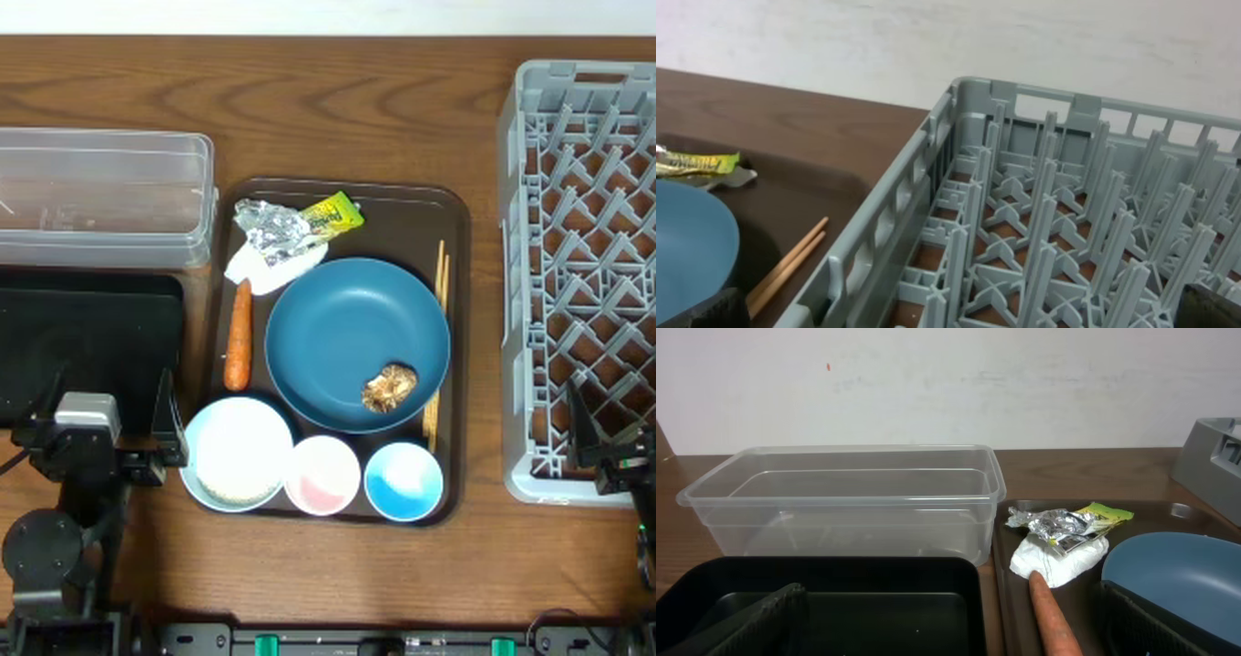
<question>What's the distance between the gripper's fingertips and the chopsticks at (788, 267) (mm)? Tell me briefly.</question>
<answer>Close to 267 millimetres.</answer>
